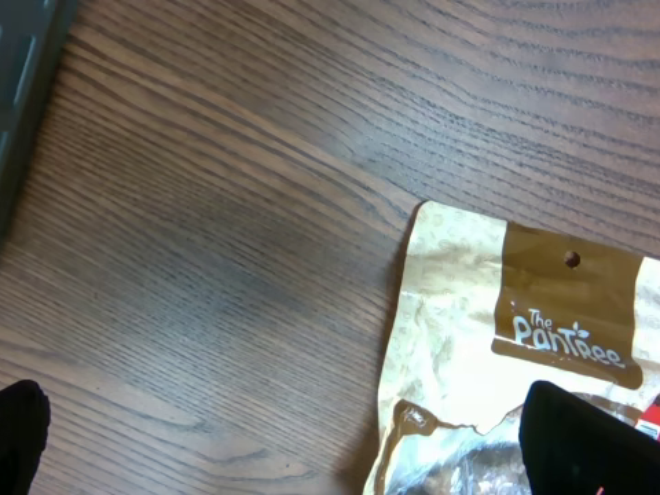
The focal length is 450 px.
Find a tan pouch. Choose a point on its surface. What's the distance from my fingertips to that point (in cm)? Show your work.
Where the fingertips would meet: at (272, 407), depth ≈ 9.5 cm
Tan pouch: at (532, 304), depth ≈ 20.6 cm
Ahead = object depth - fingertip depth = 20.6 - 9.5 = 11.1 cm
Right of the fingertips ≈ 11.9 cm
Down from the fingertips ≈ -0.8 cm
Distance = sqrt(ahead^2 + right^2 + down^2) = sqrt(11.1^2 + 11.9^2 + (-0.8)^2) = 16.3 cm
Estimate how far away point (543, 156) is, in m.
0.206
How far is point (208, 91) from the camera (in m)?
0.207
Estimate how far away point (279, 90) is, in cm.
20.5
